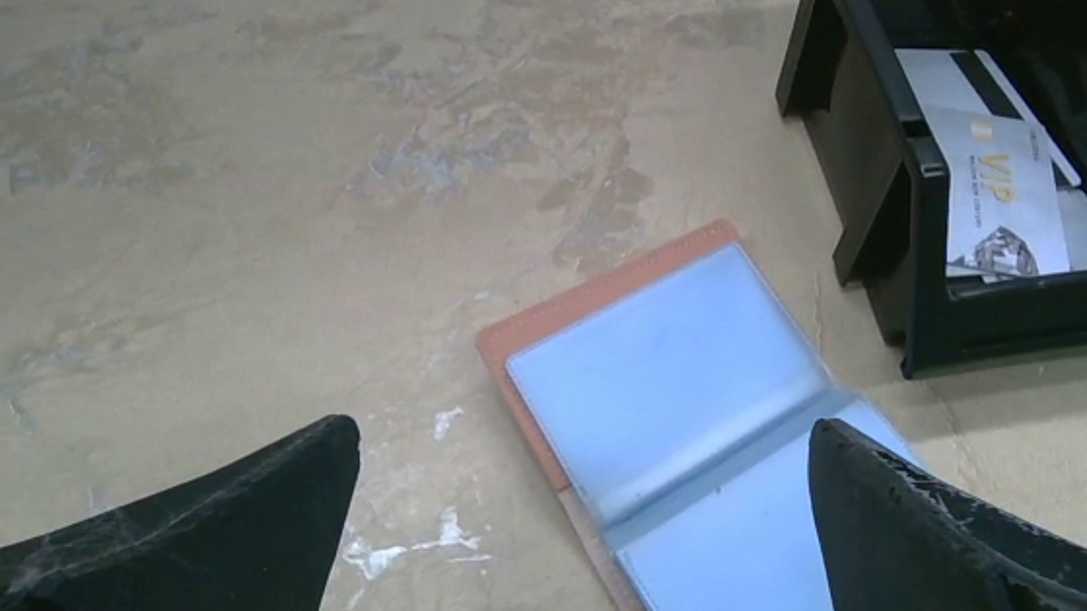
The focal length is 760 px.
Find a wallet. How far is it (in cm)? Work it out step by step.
Pixel: (666, 392)
Opposite edges: (599, 575), (881, 418)
Size in pixels = sqrt((881 - 599)^2 + (575 - 418)^2) = 323 px
Real size: about 10.2 cm
Depth = focal length * real size / size in pixels = 760 * 10.2 / 323 = 24.0 cm
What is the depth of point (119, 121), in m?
0.328
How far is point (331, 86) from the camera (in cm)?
34.2
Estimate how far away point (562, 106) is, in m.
0.338
